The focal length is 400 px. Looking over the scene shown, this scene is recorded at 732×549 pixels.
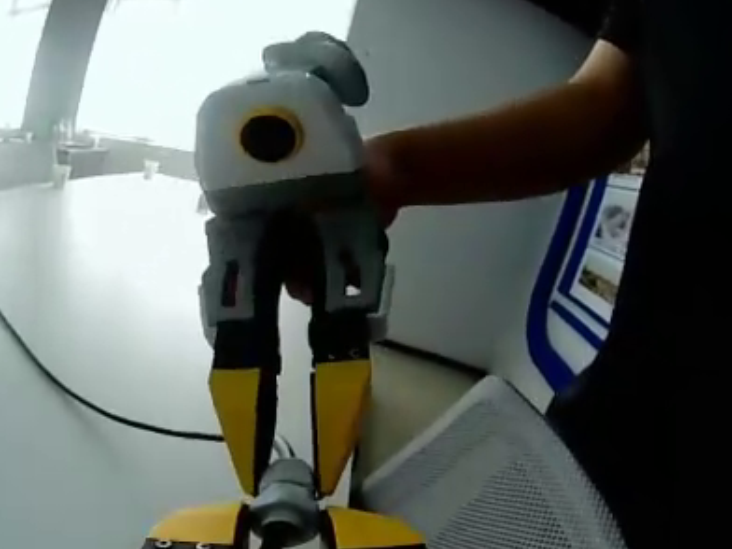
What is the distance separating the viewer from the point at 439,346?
2552 millimetres

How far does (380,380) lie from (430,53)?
195.6 cm

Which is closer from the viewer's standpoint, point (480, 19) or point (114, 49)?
point (480, 19)

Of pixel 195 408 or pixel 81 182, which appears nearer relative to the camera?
pixel 195 408

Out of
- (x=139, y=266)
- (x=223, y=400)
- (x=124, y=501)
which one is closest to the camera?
(x=223, y=400)

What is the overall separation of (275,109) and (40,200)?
45.97 inches

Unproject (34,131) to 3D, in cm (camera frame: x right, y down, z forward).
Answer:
(-270.6, -138.9, 234.7)

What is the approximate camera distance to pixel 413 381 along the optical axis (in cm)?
226.1

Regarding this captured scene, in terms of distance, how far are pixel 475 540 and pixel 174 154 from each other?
276.8 cm

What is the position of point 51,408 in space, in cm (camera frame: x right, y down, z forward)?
(-28.6, 11.7, 26.2)

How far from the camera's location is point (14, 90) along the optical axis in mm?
2240

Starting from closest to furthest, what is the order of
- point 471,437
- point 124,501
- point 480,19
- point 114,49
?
1. point 124,501
2. point 471,437
3. point 480,19
4. point 114,49

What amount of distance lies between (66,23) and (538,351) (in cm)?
419.6

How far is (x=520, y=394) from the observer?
276 millimetres

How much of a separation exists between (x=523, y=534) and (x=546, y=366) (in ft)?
6.13

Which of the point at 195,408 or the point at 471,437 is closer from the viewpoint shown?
the point at 471,437

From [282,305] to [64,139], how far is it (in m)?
2.95

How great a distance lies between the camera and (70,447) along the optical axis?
0.770ft

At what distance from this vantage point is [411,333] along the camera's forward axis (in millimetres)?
2549

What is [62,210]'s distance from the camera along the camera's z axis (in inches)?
33.22

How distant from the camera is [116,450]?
0.846 ft

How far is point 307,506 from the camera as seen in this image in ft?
0.33

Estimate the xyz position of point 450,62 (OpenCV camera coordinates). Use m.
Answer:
(0.569, -1.283, 2.123)
